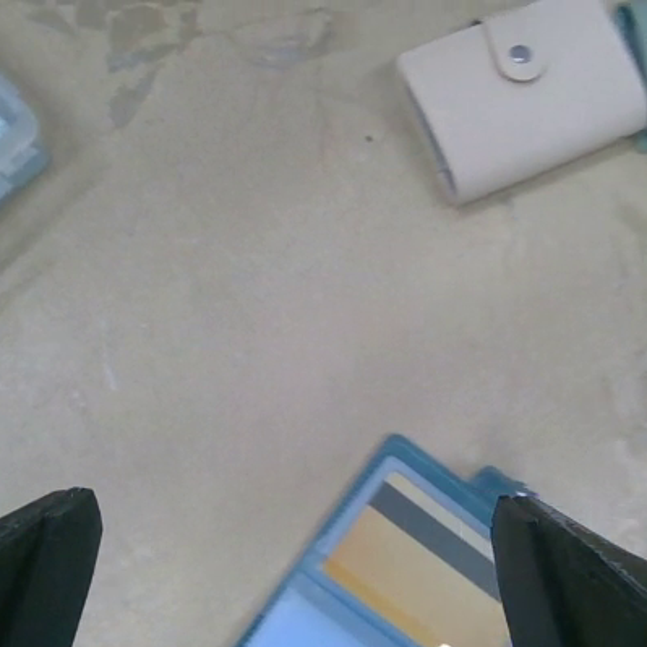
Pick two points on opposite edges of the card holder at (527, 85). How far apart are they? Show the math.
Actual span ≈ 10.7 cm
Opposite edges: (423, 132), (627, 49)
Apparent span = √((627 - 423)² + (132 - 49)²) = 220 px
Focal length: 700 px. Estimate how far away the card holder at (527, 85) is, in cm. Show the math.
Depth = focal length × actual span / apparent span = 700 × 10.7 / 220 = 34.0 cm
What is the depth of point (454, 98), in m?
0.317
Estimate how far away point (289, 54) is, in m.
0.342
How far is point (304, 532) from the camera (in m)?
0.313
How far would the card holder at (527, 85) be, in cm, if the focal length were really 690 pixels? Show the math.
Depth = focal length × actual span / apparent span = 690 × 10.7 / 220 = 33.6 cm
